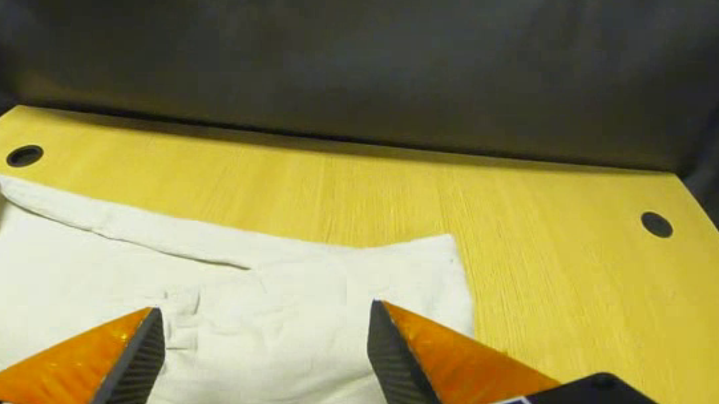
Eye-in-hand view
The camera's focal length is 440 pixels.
(1) Find the depth of pixel (207, 41). (Unit: centimeters)
Solution: 42.7
(2) What's the distance to pixel (4, 245) from the camera position? (Unit: centimeters)
Solution: 31.6
(3) Please compute the straight-line distance between pixel (306, 75) and pixel (509, 261). (Unit: centimeters)
Solution: 32.6
(4) Is it the case that pixel (509, 261) lies farther from the camera than pixel (225, 136)?
Solution: nope
(5) Report the depth value at pixel (306, 75). (Unit: centimeters)
Solution: 47.0
(6) how far away is pixel (225, 136) from pixel (194, 185)
(Unit: centimeters)
Solution: 12.0
